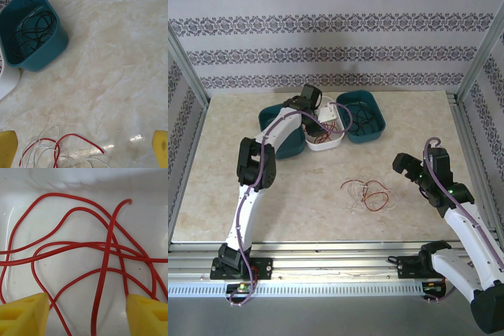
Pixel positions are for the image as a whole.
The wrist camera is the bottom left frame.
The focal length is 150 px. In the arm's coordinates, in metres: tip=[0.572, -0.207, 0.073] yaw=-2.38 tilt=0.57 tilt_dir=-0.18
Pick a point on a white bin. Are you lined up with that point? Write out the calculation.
White bin: pixel (81, 171)
Going straight down, the gripper lands at: (105, 284)
Gap right in the picture ≈ -0.007 m
Gap up in the picture ≈ 0.087 m
Picture right, in the arm's axes = (cos(yaw), sin(yaw)) = (cos(-2.38), sin(-2.38)) = (-0.724, -0.690)
Picture up, in the arm's axes = (-sin(yaw), cos(yaw)) = (0.690, -0.724)
Move = gap right × picture right + gap up × picture up = -0.007 × (-0.724, -0.690) + 0.087 × (0.690, -0.724) = (0.065, -0.058) m
Target = tip + move = (0.572, -0.207) + (0.065, -0.058) = (0.637, -0.265) m
Distance to move = √(0.065² + (-0.058)²) = 0.087 m
Lined up (within 0.02 m)? 0.087 ≥ 0.02, so no
